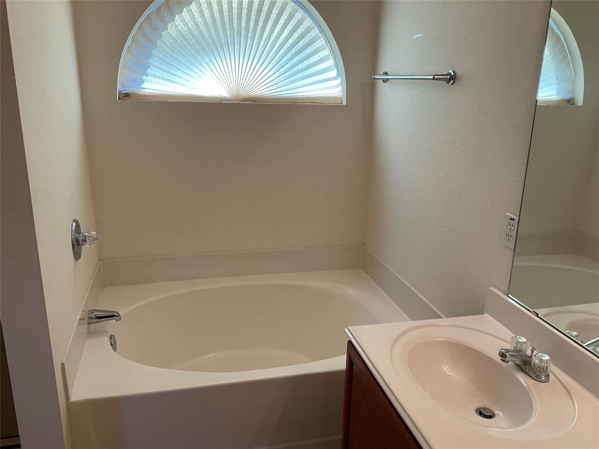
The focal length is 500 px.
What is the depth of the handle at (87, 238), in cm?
212.9
